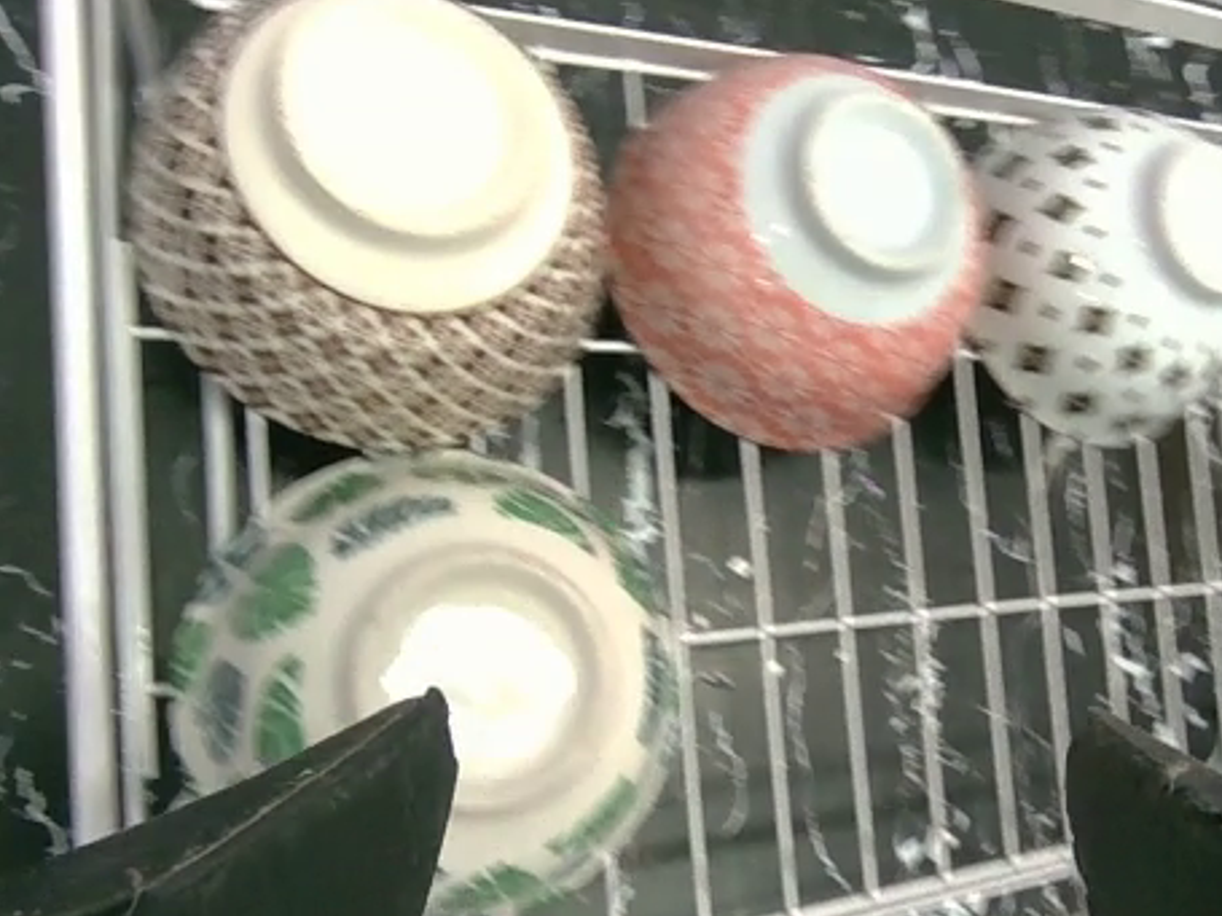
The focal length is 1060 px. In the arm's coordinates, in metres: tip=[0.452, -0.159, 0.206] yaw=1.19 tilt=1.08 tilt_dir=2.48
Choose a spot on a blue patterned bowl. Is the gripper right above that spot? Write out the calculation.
Blue patterned bowl: pixel (449, 570)
Spot straight below the gripper: (573, 732)
Gap right in the image ≈ -0.027 m
Gap up in the image ≈ 0.033 m
Image right, in the arm's axes = (cos(yaw), sin(yaw)) = (cos(1.19), sin(1.19)) = (0.372, 0.928)
Image up, in the arm's axes = (-sin(yaw), cos(yaw)) = (-0.928, 0.372)
Move = gap right * image right + gap up * image up = -0.027 * (0.372, 0.928) + 0.033 * (-0.928, 0.372) = (-0.041, -0.013) m
Goal = tip + move = (0.452, -0.159) + (-0.041, -0.013) = (0.411, -0.172) m
Length of the move = sqrt((-0.041)^2 + (-0.013)^2) = 0.043 m
Lined up (within 0.02 m)? 0.043 >= 0.02, so no
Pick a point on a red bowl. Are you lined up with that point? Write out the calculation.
Red bowl: pixel (796, 221)
Spot straight below the gripper: (573, 732)
Gap right in the image ≈ 0.052 m
Gap up in the image ≈ 0.129 m
Image right, in the arm's axes = (cos(yaw), sin(yaw)) = (cos(1.19), sin(1.19)) = (0.372, 0.928)
Image up, in the arm's axes = (-sin(yaw), cos(yaw)) = (-0.928, 0.372)
Move = gap right * image right + gap up * image up = 0.052 * (0.372, 0.928) + 0.129 * (-0.928, 0.372) = (-0.100, 0.096) m
Goal = tip + move = (0.452, -0.159) + (-0.100, 0.096) = (0.352, -0.063) m
Length of the move = sqrt((-0.100)^2 + 0.096^2) = 0.139 m
Lined up (within 0.02 m)? 0.139 >= 0.02, so no
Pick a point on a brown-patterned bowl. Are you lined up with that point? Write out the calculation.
Brown-patterned bowl: pixel (366, 184)
Spot straight below the gripper: (573, 732)
Gap right in the image ≈ -0.050 m
Gap up in the image ≈ 0.109 m
Image right, in the arm's axes = (cos(yaw), sin(yaw)) = (cos(1.19), sin(1.19)) = (0.372, 0.928)
Image up, in the arm's axes = (-sin(yaw), cos(yaw)) = (-0.928, 0.372)
Move = gap right * image right + gap up * image up = -0.050 * (0.372, 0.928) + 0.109 * (-0.928, 0.372) = (-0.120, -0.006) m
Goal = tip + move = (0.452, -0.159) + (-0.120, -0.006) = (0.332, -0.165) m
Length of the move = sqrt((-0.120)^2 + (-0.006)^2) = 0.120 m
Lined up (within 0.02 m)? 0.120 >= 0.02, so no
